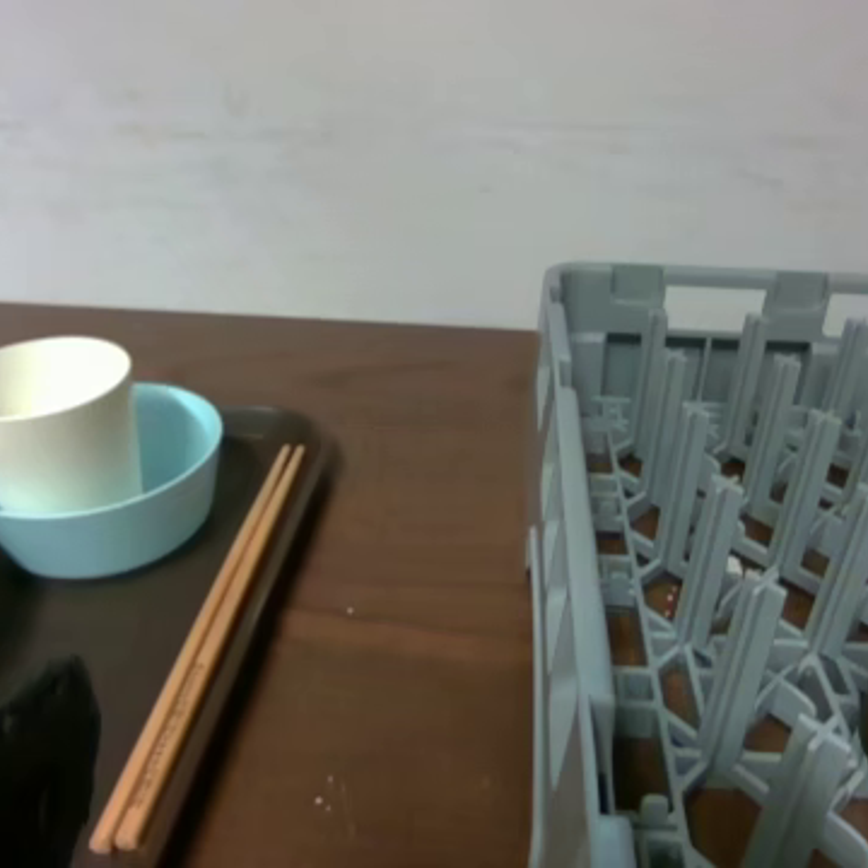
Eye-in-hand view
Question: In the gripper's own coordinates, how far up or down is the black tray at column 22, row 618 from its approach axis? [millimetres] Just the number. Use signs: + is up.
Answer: -141

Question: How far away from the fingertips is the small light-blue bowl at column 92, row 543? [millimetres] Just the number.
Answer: 298

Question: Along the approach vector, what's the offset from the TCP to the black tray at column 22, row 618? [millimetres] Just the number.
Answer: 197

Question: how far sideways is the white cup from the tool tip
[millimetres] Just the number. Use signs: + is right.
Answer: -168

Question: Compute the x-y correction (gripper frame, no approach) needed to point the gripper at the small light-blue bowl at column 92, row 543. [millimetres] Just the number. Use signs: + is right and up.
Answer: -167, -116

